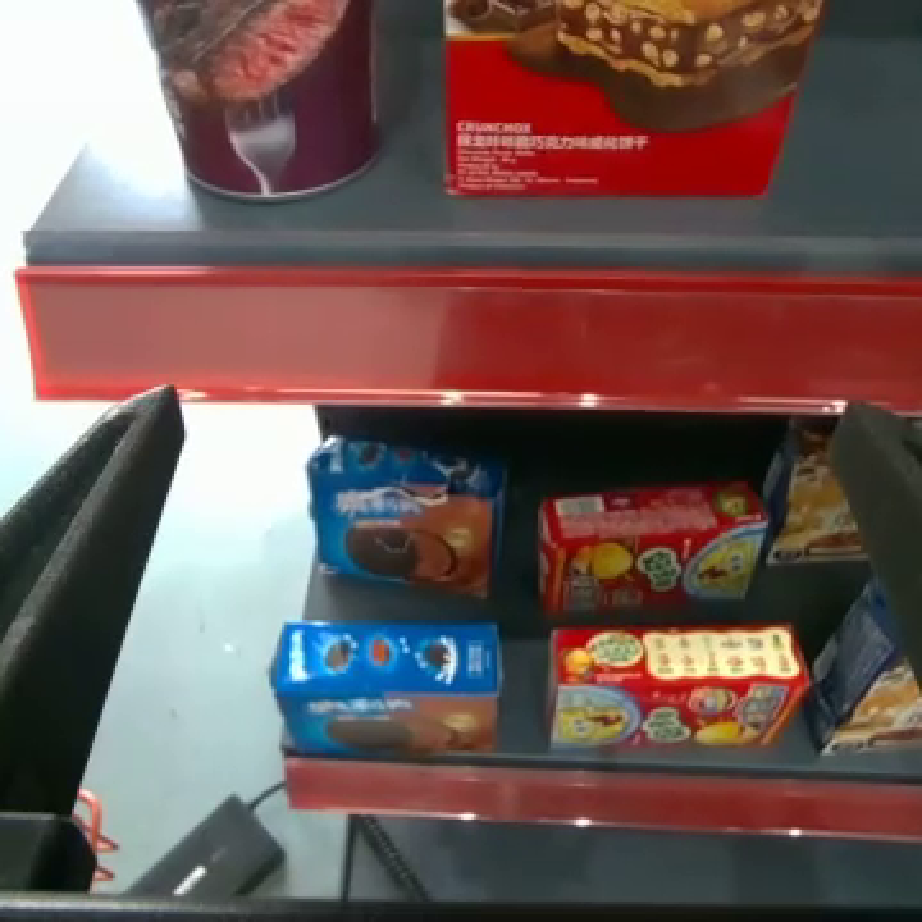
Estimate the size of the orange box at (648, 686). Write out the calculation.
True size ≈ 14.9 cm
Edges: (553, 688), (807, 684)
Size in pixels = √((807 − 553)² + (688 − 684)²) = 254 px
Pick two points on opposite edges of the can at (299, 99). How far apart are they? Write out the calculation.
True size ≈ 6.0 cm
Edges: (167, 99), (375, 99)
Size in pixels = 375 − 167 = 208 px
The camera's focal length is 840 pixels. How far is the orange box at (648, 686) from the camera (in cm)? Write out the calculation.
Distance from the camera = focal length × true size / size in pixels = 840 × 14.9 / 254 = 49.3 cm
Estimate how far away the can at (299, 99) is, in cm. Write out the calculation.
Distance from the camera = focal length × true size / size in pixels = 840 × 6.0 / 208 = 24.2 cm
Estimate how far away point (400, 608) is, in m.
0.633
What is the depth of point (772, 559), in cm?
64.4
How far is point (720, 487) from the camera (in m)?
0.590
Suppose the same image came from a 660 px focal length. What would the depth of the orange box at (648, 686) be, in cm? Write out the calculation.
Distance from the camera = focal length × true size / size in pixels = 660 × 14.9 / 254 = 38.7 cm
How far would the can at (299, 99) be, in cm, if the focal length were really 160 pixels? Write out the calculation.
Distance from the camera = focal length × true size / size in pixels = 160 × 6.0 / 208 = 4.6 cm
